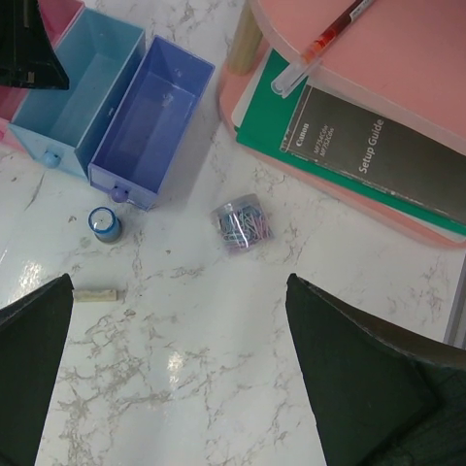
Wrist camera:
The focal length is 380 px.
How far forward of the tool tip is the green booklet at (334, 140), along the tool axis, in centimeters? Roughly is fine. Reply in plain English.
Along the gripper's pointing direction, the green booklet at (334, 140) lies ahead of the fingertips by 28 cm.
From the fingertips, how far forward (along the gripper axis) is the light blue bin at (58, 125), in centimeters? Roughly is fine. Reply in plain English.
Counting only the direction the gripper points, the light blue bin at (58, 125) is ahead of the jaw tips by 32 cm.
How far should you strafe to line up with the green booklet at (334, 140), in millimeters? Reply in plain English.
The horizontal offset in the image from the tool tip to the green booklet at (334, 140) is 180 mm right.
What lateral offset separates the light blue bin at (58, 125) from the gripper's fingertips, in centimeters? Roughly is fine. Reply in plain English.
The lateral shift required before the jaws line up with the light blue bin at (58, 125) is 15 cm left.
